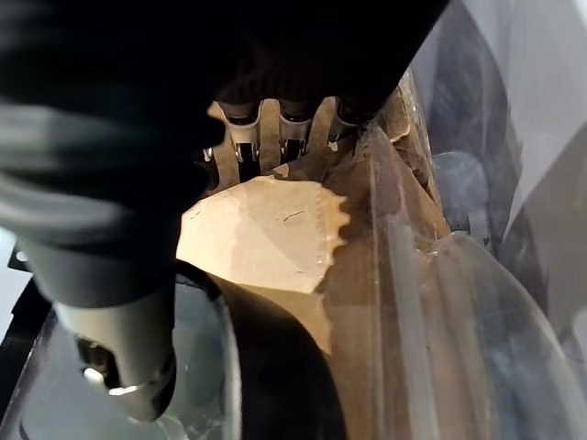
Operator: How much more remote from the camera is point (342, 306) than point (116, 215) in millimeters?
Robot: 79mm
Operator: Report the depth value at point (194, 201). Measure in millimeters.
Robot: 76mm
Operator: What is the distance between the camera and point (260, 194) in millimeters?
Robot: 177mm
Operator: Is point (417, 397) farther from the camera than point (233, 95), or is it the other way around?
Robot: point (417, 397)
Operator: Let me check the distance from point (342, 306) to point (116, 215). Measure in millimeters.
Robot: 110mm
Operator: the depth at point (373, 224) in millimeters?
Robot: 146mm
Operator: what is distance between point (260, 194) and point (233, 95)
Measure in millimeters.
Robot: 85mm
